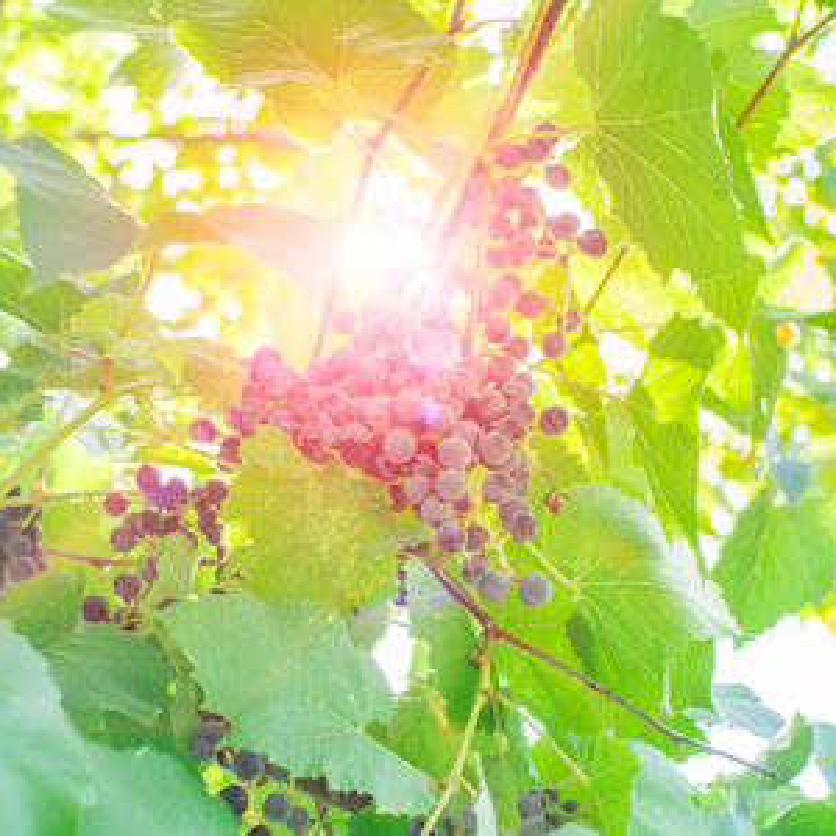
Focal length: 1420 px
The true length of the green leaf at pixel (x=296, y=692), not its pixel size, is 11.3 centimeters.
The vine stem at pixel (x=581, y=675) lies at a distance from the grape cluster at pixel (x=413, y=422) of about 14.3 centimeters.
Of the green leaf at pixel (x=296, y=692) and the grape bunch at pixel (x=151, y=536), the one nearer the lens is the green leaf.
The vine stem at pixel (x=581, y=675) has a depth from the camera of 58.5 centimeters.
